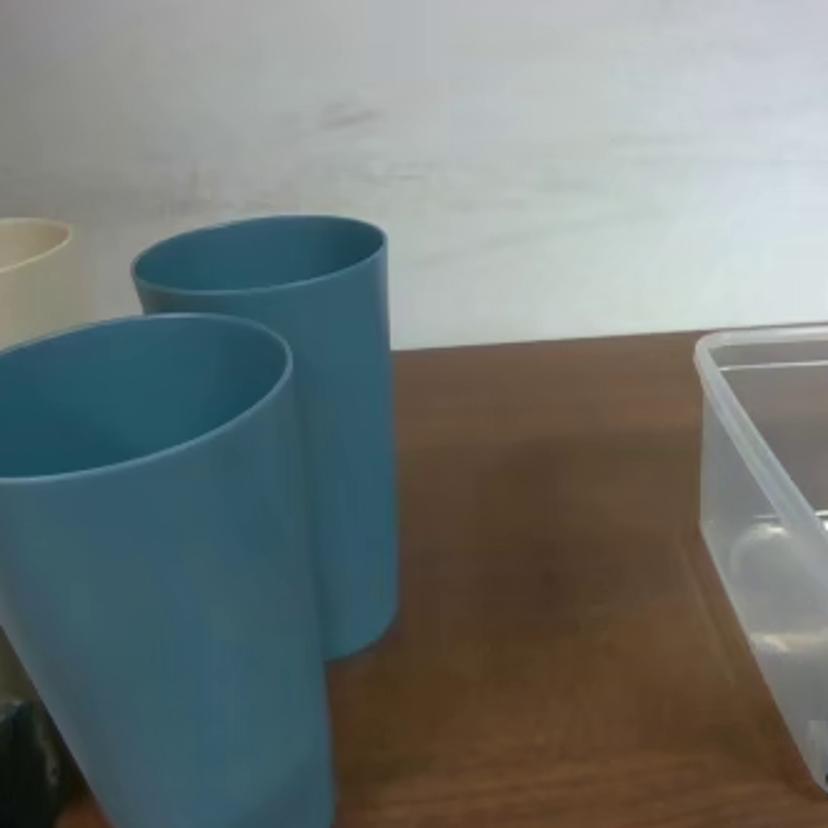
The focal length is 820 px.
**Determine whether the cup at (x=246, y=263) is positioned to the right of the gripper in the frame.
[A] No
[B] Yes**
[A]

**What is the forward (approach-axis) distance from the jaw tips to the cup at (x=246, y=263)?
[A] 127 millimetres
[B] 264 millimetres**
[B]

